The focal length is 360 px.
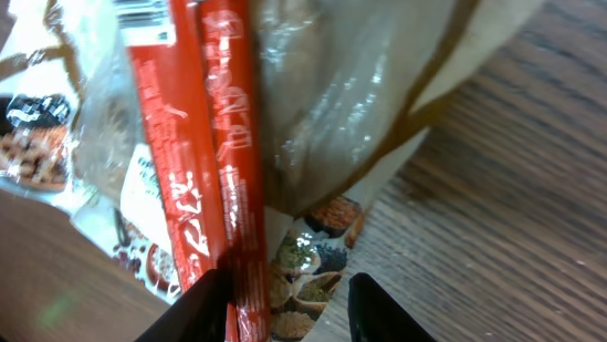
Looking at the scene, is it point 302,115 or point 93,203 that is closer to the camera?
point 302,115

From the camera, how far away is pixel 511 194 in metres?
0.100

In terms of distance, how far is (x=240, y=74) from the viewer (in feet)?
0.258

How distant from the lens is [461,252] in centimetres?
11.2

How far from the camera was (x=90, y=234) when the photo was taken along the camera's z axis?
12.1 centimetres

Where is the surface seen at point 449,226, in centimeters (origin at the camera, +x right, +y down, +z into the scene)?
(4.4, 1.7, 11.0)

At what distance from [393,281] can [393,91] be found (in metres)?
0.068

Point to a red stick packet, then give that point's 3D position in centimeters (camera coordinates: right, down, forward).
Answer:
[200,159], at (-2.4, -0.3, 8.5)

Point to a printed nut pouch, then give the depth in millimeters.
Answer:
(311, 281), 99 millimeters

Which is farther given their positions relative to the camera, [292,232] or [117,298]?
[117,298]

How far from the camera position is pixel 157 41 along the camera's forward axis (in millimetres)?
78

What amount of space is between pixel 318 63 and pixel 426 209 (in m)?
0.056

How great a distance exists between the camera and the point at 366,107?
88mm

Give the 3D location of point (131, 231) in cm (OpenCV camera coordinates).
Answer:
(-5.7, 2.0, 11.8)

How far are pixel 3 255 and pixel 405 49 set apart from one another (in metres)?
0.259

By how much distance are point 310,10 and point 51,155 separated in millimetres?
97

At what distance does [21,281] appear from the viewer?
0.219 meters

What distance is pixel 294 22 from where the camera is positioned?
81 millimetres

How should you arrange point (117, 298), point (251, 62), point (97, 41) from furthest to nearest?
point (117, 298) → point (97, 41) → point (251, 62)
